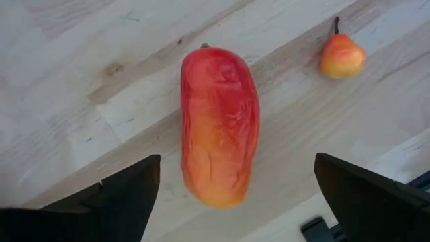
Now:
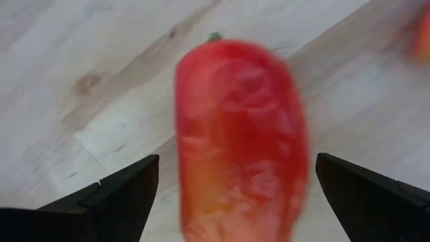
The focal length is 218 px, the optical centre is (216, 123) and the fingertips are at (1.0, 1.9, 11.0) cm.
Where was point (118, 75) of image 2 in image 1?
[137, 65]
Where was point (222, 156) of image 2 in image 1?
[212, 109]
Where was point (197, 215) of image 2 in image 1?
[195, 147]
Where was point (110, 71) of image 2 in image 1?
[131, 62]
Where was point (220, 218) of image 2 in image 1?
[209, 149]
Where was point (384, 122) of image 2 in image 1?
[307, 109]
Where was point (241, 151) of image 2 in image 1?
[223, 107]
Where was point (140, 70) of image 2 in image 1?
[154, 63]
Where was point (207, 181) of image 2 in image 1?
[203, 126]
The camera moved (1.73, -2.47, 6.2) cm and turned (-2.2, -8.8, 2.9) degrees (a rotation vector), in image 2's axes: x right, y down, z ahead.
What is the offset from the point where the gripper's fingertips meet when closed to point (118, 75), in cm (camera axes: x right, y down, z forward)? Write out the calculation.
Match in image 1: (137, 65)
Lens distortion: small
Corrected for the turn = (137, 65) rotated by (2.2, 8.8, -2.9) degrees = (170, 62)
Shift in x = 170 - 118 = 52 px
Pixels from centre = 170 - 216 = -46 px
Depth = (focal length · move right - pixels from centre · move ahead) / shift = (218 · 1.73 - (-46) · 6.2) / 52 = (377.14 - (-285.2)) / 52 = 662.34 / 52 = 12.7 cm
Right of the camera = (x - centre x) · depth / focal length = (118 - 216) · 12.7 / 218 = -5.7 cm
Down from the camera = (y - centre y) · depth / focal length = (75 - 123) · 12.7 / 218 = -2.8 cm
Offset = (right, down, depth) - fingertips = (-5.7, -2.8, 12.7) - (1.0, 1.9, 11.0) = (-6.7, -4.7, 1.7) cm
Would the fingertips close on that exact spot? no
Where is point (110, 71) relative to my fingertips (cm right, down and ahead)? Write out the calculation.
Match in image 1: (131, 62)
Lens distortion: small
Corrected for the turn = (131, 62) rotated by (2.2, 8.8, -2.9) degrees = (164, 59)
Shift in x = 164 - 110 = 54 px
Pixels from centre = 164 - 216 = -52 px
Depth = (focal length · move right - pixels from centre · move ahead) / shift = (218 · 1.73 - (-52) · 6.2) / 54 = (377.14 - (-322.4)) / 54 = 699.54 / 54 = 13.0 cm
Right of the camera = (x - centre x) · depth / focal length = (110 - 216) · 13.0 / 218 = -6.3 cm
Down from the camera = (y - centre y) · depth / focal length = (71 - 123) · 13.0 / 218 = -3.1 cm
Offset = (right, down, depth) - fingertips = (-6.3, -3.1, 13.0) - (1.0, 1.9, 11.0) = (-7.3, -5.0, 2.0) cm
Would the fingertips close on that exact spot? no
